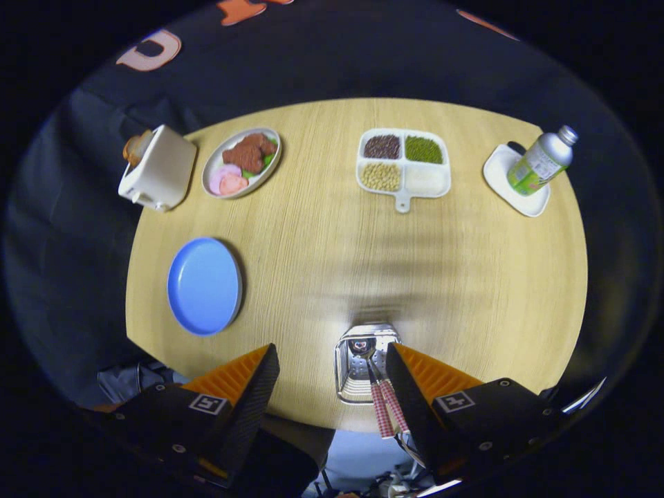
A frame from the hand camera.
how far away is the surface at (513, 324) from the camera in this shot
Roughly 24.0 cm
Estimate the camera's range to the surface at (463, 400).
Roughly 5.8 cm
Find the depth of the surface at (465, 321).
Roughly 26.6 cm
Compute the norm of the vector from the surface at (463, 400) to the surface at (287, 339).
Roughly 31.3 cm
Does the camera see the surface at (457, 173) at a greater distance than the surface at (384, 133)? Return a boolean.
False
Depth to the surface at (287, 339), please.
Roughly 32.8 cm
Give the depth of the surface at (267, 178) relative to the camera.
Roughly 41.9 cm
